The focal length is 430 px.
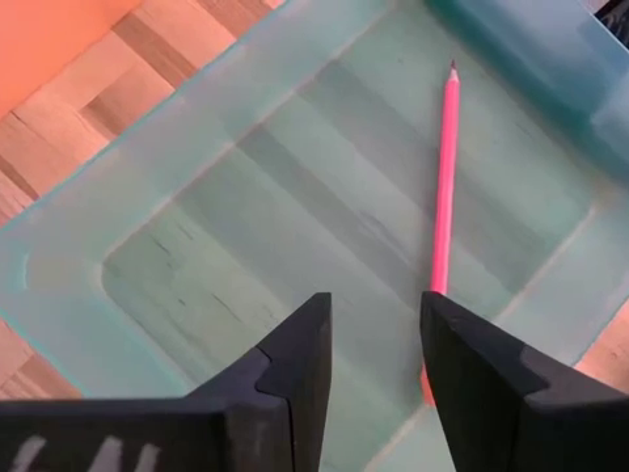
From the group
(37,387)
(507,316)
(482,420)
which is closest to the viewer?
(482,420)

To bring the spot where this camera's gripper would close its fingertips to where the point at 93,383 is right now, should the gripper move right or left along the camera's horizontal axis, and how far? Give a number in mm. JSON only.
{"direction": "left", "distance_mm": 95}

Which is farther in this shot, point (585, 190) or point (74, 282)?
point (585, 190)

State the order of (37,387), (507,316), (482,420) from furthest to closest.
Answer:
(507,316) > (37,387) > (482,420)

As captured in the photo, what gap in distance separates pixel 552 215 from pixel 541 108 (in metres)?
0.064

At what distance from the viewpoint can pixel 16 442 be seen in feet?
0.124

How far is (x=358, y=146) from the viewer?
0.236 metres

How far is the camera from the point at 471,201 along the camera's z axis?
0.237 m

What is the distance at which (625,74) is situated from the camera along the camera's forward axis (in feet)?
0.621

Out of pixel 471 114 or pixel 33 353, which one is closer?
pixel 33 353

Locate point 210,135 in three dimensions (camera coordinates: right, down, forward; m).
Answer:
(-0.055, -0.054, 0.231)

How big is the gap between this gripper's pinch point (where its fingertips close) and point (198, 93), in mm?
120

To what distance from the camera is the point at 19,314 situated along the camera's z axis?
15.1 cm

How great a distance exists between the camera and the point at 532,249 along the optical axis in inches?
9.27

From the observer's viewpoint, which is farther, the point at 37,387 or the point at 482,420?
the point at 37,387

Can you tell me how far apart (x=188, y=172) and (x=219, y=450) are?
0.676 ft

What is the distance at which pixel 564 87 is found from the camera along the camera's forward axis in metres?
0.221

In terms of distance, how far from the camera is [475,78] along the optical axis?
0.804 ft

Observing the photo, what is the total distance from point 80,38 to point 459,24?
206 millimetres

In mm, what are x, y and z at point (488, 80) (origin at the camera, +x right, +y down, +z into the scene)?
(103, -92, 245)

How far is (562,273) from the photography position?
0.770 feet

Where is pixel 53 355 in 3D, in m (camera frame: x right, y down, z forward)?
(-0.087, 0.040, 0.146)

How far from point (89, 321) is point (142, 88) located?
124 mm

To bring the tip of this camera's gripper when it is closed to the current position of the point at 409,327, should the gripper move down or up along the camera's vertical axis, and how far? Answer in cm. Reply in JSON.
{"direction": "down", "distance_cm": 3.0}

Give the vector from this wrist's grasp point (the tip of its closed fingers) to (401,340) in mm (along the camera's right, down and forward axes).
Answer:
(29, 37, 116)

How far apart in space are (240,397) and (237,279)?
166 millimetres

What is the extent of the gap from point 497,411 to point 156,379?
0.188 meters
